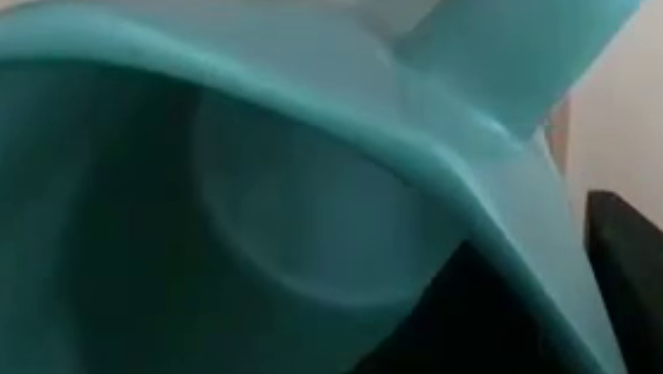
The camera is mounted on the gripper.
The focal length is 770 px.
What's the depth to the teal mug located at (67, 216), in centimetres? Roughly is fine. 12 cm
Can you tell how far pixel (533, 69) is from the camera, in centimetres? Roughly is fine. 6 cm
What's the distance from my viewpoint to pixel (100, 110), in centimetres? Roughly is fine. 11 cm
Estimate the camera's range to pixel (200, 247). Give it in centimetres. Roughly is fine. 14 cm
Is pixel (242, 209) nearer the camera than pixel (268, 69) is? no
